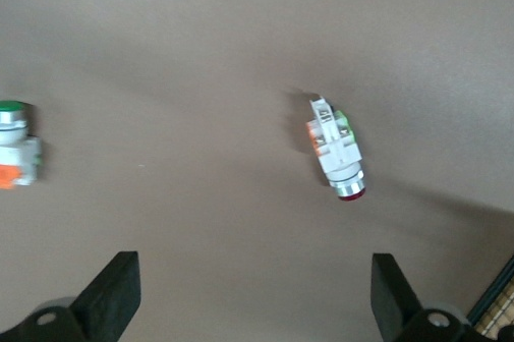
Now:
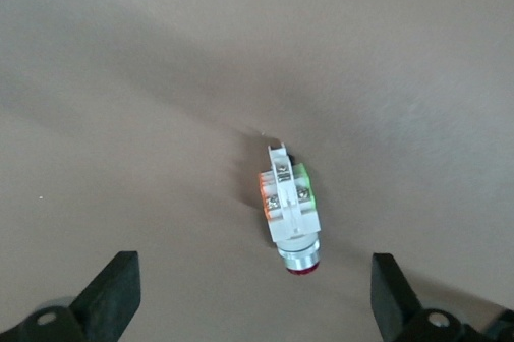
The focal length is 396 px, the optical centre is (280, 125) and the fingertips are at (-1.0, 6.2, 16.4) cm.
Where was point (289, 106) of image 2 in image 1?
[322, 65]
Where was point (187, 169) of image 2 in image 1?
[249, 128]
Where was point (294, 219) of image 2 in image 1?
[339, 152]
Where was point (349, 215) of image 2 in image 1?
[385, 149]
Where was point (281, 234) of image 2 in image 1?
[330, 165]
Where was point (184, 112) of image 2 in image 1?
[240, 82]
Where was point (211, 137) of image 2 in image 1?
[263, 100]
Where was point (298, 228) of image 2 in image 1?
[343, 159]
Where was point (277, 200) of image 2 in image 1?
[323, 138]
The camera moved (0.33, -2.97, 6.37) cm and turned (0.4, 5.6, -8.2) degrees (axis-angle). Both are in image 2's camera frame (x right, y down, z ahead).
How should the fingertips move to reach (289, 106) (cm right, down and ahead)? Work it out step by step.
Same point in image 1: (322, 65)
Lens distortion: small
Corrected for the turn = (322, 65) rotated by (-0.4, -5.6, 8.2) degrees = (291, 72)
Disparity in y = 72 − 106 = -34 px
Pixels from centre = 72 − 125 = -53 px
Depth = (focal length × move down − pixels from centre × move ahead) / disparity = (396 × (-2.97) − (-53) × 6.37) / (-34) = (-1176.12 − (-337.61)) / (-34) = -838.51 / (-34) = 24.7 cm
Right of the camera = (x − centre x) × depth / focal length = (289 − 280) × 24.7 / 396 = 0.6 cm
Down from the camera = (y − centre y) × depth / focal length = (106 − 125) × 24.7 / 396 = -1.2 cm
From the fingertips = (right, down, depth) − fingertips = (0.6, -1.2, 24.7) − (-1.0, 6.2, 16.4) = (1.6, -7.4, 8.3) cm
Would closing now pinch that exact spot? no
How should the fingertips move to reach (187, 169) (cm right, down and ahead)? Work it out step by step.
Same point in image 1: (249, 128)
Lens distortion: small
Corrected for the turn = (249, 128) rotated by (-0.4, -5.6, 8.2) degrees = (209, 124)
Disparity in y = 124 − 169 = -45 px
Pixels from centre = 124 − 125 = -1 px
Depth = (focal length × move down − pixels from centre × move ahead) / disparity = (396 × (-2.97) − (-1) × 6.37) / (-45) = (-1176.12 − (-6.37)) / (-45) = -1169.75 / (-45) = 26.0 cm
Right of the camera = (x − centre x) × depth / focal length = (187 − 280) × 26.0 / 396 = -6.1 cm
Down from the camera = (y − centre y) × depth / focal length = (169 − 125) × 26.0 / 396 = 2.9 cm
From the fingertips = (right, down, depth) − fingertips = (-6.1, 2.9, 26.0) − (-1.0, 6.2, 16.4) = (-5.1, -3.3, 9.6) cm
Would closing now pinch that exact spot? no
